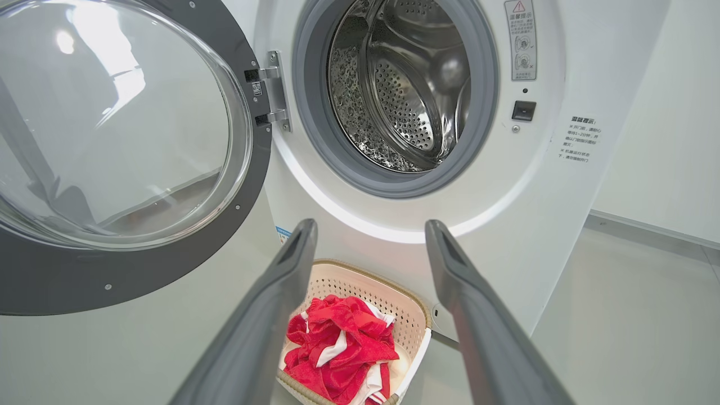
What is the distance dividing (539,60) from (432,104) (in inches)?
17.75

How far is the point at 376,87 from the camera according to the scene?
0.789m

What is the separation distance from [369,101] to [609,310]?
792 millimetres

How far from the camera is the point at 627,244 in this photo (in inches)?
30.59

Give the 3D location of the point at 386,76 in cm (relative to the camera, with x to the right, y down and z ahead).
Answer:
(7.9, -40.4, 75.8)

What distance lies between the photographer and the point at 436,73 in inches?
26.25

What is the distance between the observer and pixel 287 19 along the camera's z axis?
41.5 centimetres

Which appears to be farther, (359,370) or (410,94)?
(410,94)

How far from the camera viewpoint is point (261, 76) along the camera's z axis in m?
0.452

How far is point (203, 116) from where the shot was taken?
403 millimetres

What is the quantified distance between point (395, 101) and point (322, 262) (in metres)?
0.507

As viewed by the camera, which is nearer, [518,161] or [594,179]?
[594,179]

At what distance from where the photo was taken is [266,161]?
50.0 cm

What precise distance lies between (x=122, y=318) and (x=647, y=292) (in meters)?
1.260

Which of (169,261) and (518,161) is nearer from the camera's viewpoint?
(518,161)

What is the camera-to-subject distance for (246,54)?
42.3 cm

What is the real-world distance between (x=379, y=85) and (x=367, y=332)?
2.142 feet

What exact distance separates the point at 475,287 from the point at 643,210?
39.17 inches

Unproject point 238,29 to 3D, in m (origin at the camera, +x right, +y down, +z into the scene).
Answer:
(-0.176, -0.288, 0.404)

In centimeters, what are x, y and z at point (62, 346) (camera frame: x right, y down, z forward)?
(-65.1, 27.3, 57.9)

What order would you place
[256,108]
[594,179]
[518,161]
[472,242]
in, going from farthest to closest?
1. [256,108]
2. [472,242]
3. [518,161]
4. [594,179]

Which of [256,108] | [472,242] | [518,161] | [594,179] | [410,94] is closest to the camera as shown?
[594,179]

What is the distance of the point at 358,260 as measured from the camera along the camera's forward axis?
55.5cm
